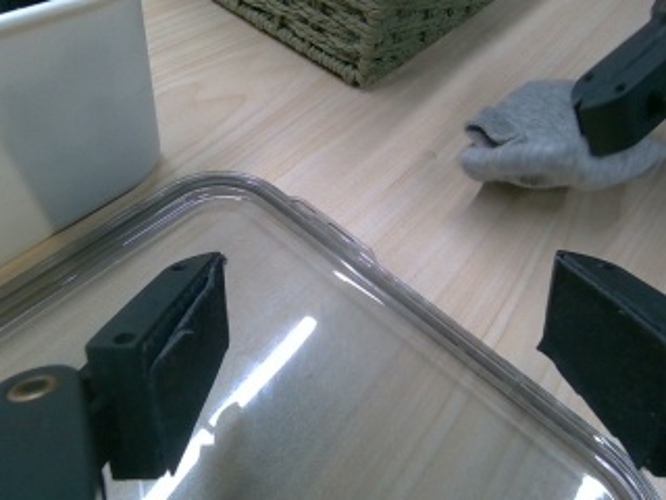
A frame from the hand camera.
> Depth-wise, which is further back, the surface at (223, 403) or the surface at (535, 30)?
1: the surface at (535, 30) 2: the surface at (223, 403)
1: the surface at (535, 30)
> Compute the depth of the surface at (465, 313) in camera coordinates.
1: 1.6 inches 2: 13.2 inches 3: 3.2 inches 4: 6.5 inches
4: 6.5 inches
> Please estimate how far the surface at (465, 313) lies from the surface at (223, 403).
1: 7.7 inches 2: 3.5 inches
2: 3.5 inches
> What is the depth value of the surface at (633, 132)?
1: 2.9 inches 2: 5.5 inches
2: 5.5 inches
